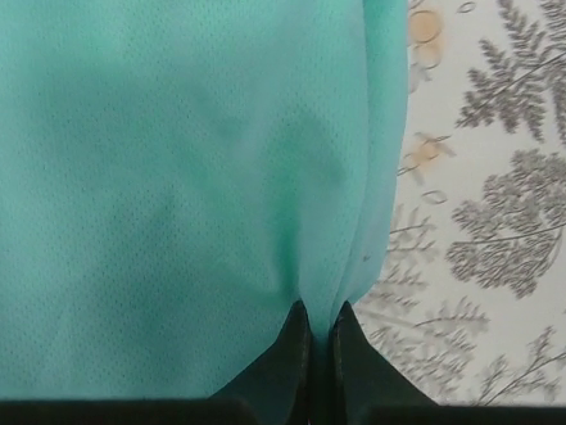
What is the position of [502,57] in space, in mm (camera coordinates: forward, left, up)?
(191, -85, 60)

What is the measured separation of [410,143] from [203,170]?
3.11 inches

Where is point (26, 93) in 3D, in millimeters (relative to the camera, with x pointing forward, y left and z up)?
(147, 70, 32)

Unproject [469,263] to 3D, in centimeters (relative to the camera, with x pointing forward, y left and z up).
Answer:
(19.5, -7.4, -2.0)

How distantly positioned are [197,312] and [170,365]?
19 mm

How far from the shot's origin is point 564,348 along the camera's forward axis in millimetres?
211

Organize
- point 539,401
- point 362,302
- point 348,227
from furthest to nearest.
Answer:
point 539,401 > point 362,302 > point 348,227

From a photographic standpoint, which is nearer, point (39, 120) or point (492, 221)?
point (39, 120)

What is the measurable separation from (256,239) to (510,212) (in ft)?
0.366

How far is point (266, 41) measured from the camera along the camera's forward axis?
146mm

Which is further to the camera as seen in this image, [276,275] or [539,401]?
[539,401]

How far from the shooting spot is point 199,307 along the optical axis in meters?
0.153

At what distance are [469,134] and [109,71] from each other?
0.127 meters

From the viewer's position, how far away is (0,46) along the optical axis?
145mm

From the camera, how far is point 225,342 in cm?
15.3

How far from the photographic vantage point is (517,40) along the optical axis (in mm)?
192

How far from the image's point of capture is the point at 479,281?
0.197m

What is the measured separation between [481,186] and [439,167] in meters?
0.021

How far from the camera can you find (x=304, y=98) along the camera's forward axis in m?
0.141

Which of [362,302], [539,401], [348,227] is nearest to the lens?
[348,227]

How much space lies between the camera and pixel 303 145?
0.142 metres

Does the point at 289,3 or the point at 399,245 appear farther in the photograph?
the point at 399,245

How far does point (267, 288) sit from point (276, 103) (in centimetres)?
5.3
